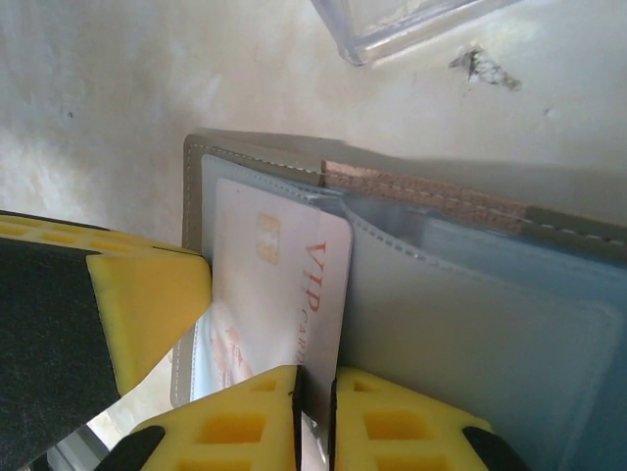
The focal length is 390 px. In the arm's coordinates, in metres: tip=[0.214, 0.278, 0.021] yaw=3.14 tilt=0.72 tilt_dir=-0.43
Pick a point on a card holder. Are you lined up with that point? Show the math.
Card holder: pixel (500, 324)
Going straight down, the gripper lands at: (316, 385)
Error right in the image ≈ 0.039 m
Error up in the image ≈ 0.026 m
Image right, in the arm's axes = (cos(yaw), sin(yaw)) = (cos(3.14), sin(3.14)) = (-1.000, 0.002)
Image up, in the arm's axes = (-sin(yaw), cos(yaw)) = (-0.002, -1.000)
Move = error right × image right + error up × image up = 0.039 × (-1.000, 0.002) + 0.026 × (-0.002, -1.000) = (-0.039, -0.026) m
Target = tip + move = (0.214, 0.278) + (-0.039, -0.026) = (0.175, 0.252) m
Distance to move = √((-0.039)² + (-0.026)²) = 0.047 m
Lined up (within 0.02 m)? 0.047 ≥ 0.02, so no
